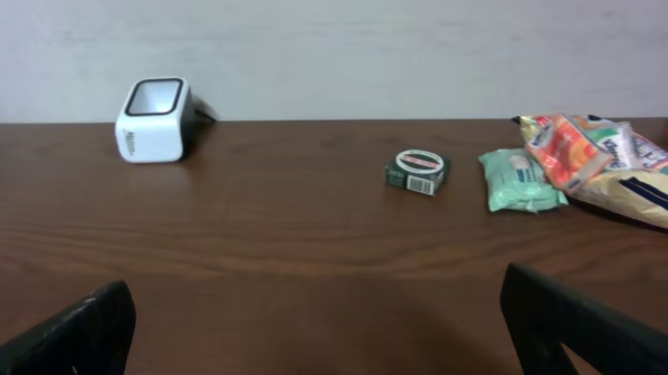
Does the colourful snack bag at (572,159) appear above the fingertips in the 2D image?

yes

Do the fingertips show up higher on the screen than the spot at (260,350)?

yes

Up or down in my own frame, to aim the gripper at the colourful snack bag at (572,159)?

down

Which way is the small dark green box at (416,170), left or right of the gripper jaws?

right

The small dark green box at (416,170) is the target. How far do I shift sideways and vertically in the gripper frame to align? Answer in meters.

0.126 m to the right, then 0.104 m down

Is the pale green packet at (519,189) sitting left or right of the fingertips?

right

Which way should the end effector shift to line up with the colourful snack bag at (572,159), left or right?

right

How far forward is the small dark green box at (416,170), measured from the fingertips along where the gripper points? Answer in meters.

about 0.320 m

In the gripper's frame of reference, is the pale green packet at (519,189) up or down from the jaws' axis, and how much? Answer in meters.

0.102 m down

